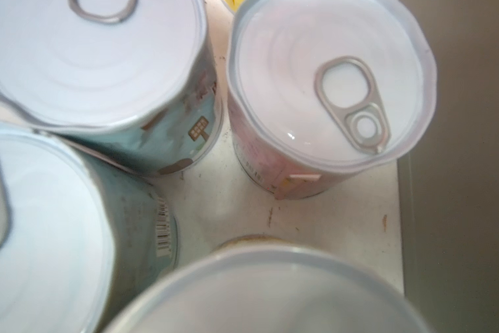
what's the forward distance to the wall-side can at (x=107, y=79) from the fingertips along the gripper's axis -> ~15mm
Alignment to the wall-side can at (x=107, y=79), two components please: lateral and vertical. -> Left: 48mm, then up: 83mm
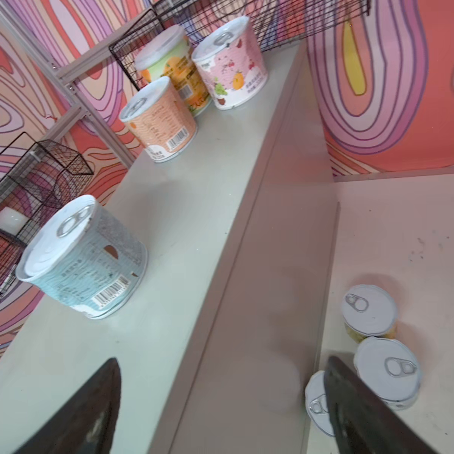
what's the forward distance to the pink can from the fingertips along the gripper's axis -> ~263mm
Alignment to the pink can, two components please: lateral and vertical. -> Right: 13mm, then up: 116mm
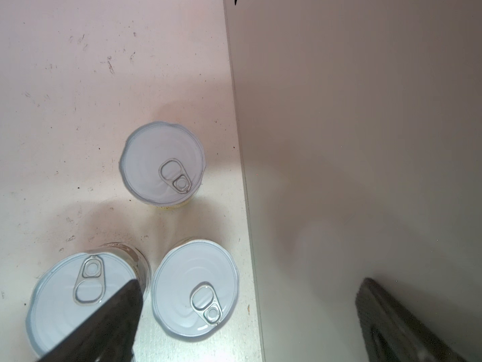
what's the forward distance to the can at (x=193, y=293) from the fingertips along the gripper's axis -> ~64mm
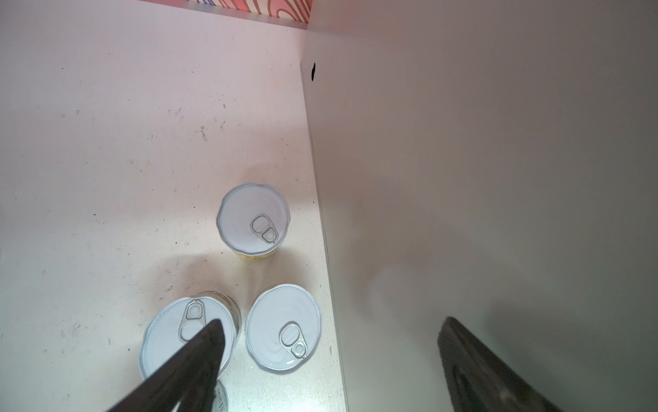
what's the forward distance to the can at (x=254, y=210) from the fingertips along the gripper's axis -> ~156mm
